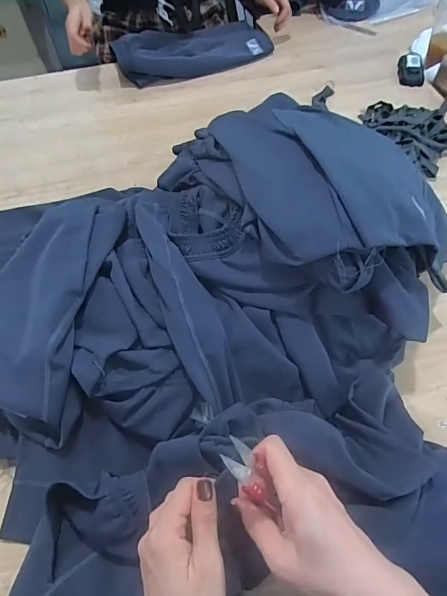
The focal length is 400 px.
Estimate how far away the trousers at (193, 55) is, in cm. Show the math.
Endpoints: (116, 64), (270, 38)
Actual span ≈ 38.7 cm
Span in pixels = sqrt((270 - 116)^2 + (64 - 38)^2) = 156 px
Distance from the camera = focal length * actual span / span in pixels = 400 * 38.7 / 156 = 99.2 cm
